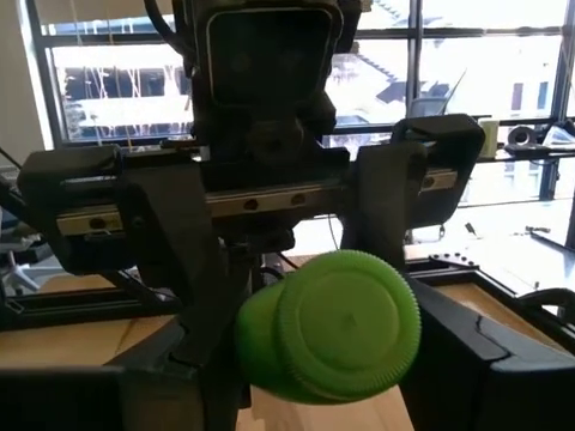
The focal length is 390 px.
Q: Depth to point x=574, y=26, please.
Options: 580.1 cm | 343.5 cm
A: 343.5 cm
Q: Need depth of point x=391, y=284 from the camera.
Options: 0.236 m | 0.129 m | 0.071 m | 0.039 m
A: 0.071 m
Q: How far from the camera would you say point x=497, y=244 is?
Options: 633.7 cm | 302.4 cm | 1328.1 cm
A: 302.4 cm
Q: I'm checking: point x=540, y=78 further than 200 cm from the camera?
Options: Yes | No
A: Yes
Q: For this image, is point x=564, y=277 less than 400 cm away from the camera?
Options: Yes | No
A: Yes
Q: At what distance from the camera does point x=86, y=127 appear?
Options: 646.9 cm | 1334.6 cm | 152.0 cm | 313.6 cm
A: 313.6 cm
